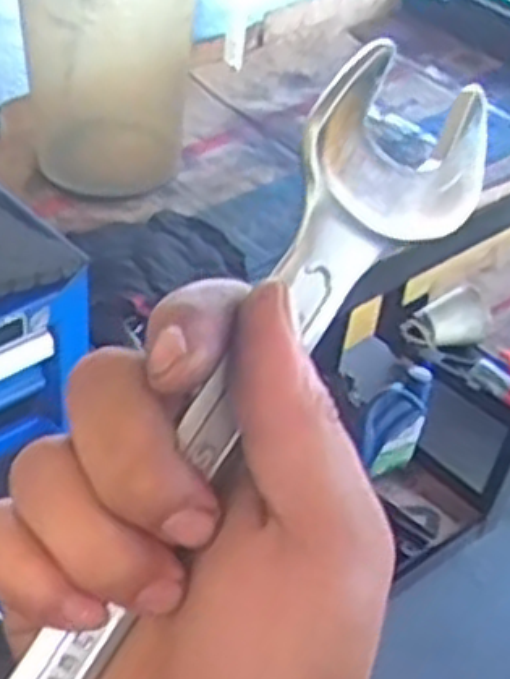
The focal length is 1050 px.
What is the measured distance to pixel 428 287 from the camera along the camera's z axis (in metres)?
2.19

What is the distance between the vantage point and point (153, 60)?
3.454 feet

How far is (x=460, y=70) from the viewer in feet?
4.55

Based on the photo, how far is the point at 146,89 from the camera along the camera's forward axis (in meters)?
1.08

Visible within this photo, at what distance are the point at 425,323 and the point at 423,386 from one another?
1.008ft

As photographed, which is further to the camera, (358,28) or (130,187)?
(358,28)

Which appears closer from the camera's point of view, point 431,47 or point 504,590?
point 431,47

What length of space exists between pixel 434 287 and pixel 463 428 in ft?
1.29

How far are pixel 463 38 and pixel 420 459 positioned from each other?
27.41 inches

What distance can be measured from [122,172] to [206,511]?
2.960 ft

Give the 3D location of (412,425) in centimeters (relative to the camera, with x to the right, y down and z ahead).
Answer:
(26.0, 14.5, 176.5)

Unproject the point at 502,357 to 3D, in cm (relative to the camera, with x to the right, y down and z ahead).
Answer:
(46.6, 3.7, 203.5)

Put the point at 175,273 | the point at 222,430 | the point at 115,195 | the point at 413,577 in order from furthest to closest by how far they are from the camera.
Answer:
the point at 413,577, the point at 115,195, the point at 175,273, the point at 222,430

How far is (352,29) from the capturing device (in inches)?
56.62

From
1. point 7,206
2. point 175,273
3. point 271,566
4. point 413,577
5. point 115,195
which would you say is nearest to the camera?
point 271,566

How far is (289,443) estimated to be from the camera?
22.9 centimetres

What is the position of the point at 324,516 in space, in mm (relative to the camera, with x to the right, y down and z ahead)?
(15, 38, 225)

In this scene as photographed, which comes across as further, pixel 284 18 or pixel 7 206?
pixel 284 18

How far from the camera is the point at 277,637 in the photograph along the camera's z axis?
21.6cm

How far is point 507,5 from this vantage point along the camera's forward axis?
4.998 ft

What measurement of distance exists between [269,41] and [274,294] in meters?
1.21

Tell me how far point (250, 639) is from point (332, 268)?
0.09 metres

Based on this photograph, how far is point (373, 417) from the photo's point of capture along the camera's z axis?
176.9cm
